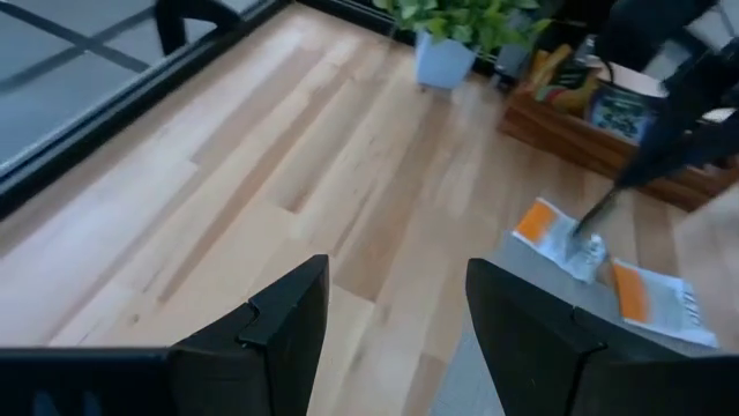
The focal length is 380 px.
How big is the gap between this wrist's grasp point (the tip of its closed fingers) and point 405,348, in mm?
182

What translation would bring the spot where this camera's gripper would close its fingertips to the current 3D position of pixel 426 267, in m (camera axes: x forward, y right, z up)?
(0.206, 0.036, -0.028)

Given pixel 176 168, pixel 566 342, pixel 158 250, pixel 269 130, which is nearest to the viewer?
pixel 566 342

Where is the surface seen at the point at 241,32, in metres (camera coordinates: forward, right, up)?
(0.451, -0.158, 0.216)

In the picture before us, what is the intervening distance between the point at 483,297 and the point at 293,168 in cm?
28.6

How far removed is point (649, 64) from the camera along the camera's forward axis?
238 millimetres

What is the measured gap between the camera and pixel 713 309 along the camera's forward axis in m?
0.343

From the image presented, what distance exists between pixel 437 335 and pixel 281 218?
15.8 centimetres

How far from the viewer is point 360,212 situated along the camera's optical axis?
0.337 metres

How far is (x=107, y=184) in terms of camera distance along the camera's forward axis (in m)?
0.305

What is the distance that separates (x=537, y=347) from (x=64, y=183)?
0.364 m

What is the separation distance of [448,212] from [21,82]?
1940mm

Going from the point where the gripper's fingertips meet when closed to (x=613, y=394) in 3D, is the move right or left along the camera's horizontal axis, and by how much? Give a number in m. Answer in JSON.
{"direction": "right", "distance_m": 0.025}

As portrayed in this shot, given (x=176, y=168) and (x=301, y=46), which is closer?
(x=176, y=168)

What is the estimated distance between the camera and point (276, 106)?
398 mm

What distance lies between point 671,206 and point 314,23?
19.55 inches

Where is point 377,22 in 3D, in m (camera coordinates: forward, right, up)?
(0.522, 0.007, 0.264)

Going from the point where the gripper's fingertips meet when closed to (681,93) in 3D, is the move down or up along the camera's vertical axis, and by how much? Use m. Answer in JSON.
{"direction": "up", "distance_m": 0.092}

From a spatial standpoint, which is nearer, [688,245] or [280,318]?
[280,318]

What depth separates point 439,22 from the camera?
0.374 meters

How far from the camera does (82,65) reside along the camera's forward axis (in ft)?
5.286

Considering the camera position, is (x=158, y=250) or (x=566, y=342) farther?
(x=158, y=250)

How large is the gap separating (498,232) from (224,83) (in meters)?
0.325

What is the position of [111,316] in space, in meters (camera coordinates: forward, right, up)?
(0.248, -0.174, -0.070)

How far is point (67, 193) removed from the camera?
293 millimetres

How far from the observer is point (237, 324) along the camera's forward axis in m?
0.065

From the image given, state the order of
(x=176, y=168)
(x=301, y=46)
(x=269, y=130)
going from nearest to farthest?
(x=176, y=168)
(x=269, y=130)
(x=301, y=46)
